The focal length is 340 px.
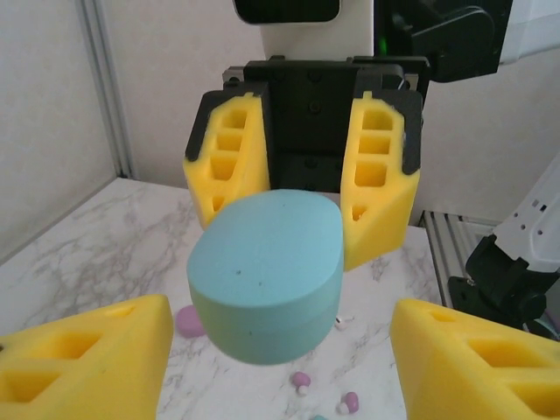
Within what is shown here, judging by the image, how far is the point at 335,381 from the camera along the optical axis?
418 mm

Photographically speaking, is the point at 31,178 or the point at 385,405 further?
the point at 31,178

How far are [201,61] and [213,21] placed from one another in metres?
0.081

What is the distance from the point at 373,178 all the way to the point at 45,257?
63.2 cm

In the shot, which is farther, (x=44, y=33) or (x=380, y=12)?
(x=44, y=33)

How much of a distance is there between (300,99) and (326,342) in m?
0.388

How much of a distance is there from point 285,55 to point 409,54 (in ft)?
0.301

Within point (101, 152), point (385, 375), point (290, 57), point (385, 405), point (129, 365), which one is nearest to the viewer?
point (129, 365)

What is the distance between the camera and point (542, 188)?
14.47 inches

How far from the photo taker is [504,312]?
0.428 m

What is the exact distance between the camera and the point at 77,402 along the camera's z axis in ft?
0.181

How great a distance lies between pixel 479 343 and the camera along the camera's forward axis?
0.233 feet

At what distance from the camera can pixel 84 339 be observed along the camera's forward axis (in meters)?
0.070

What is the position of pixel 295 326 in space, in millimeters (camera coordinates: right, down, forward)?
(4, 27, 80)

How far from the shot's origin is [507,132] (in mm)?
643

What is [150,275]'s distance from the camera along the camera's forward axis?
0.555 m

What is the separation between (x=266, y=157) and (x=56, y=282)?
524mm

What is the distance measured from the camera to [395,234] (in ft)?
0.404

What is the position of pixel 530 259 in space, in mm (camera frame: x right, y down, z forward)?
(280, 55, 376)

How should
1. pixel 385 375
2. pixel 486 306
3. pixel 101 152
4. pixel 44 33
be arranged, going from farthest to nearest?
pixel 101 152 > pixel 44 33 > pixel 486 306 > pixel 385 375

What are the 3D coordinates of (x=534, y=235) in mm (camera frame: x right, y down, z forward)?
(283, 29, 374)

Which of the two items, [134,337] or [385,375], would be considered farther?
[385,375]

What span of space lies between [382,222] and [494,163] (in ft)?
2.294
